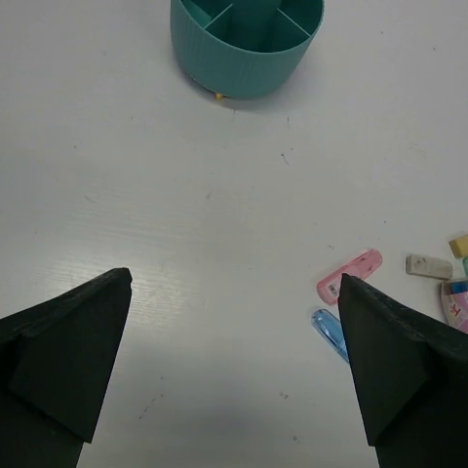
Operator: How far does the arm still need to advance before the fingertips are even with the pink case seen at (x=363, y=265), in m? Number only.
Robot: 0.157
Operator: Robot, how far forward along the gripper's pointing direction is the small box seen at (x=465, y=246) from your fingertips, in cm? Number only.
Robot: 19.5
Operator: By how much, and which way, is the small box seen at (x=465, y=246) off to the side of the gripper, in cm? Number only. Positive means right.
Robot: 26.0
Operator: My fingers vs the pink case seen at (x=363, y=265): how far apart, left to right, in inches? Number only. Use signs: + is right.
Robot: 5.1
